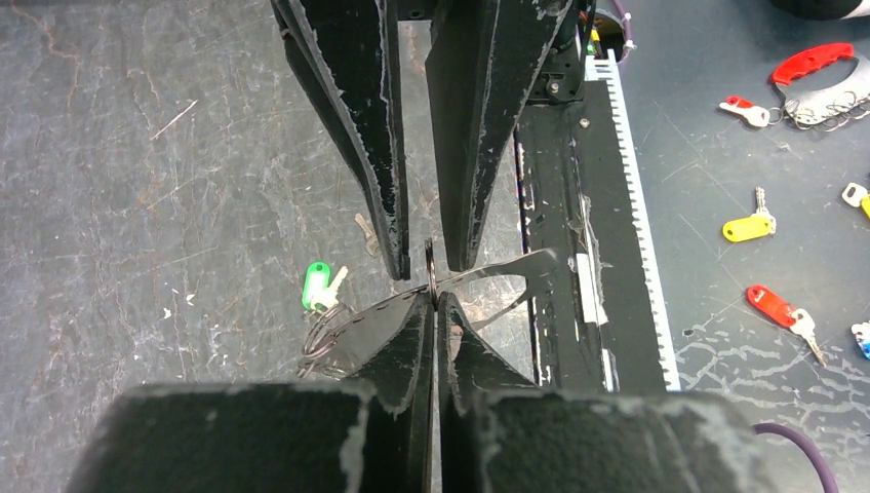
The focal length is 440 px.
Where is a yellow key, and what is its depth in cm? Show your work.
Position in the image: (747, 228)
Edge pixels: (723, 234), (772, 222)
Size in pixels = sqrt((772 - 723)^2 + (234 - 222)^2) = 50 px
True size: about 5.1 cm
Depth = focal length * true size / size in pixels = 440 * 5.1 / 50 = 44.9 cm
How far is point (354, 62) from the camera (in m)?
0.09
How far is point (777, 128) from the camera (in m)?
0.50
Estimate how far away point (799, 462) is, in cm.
37.5
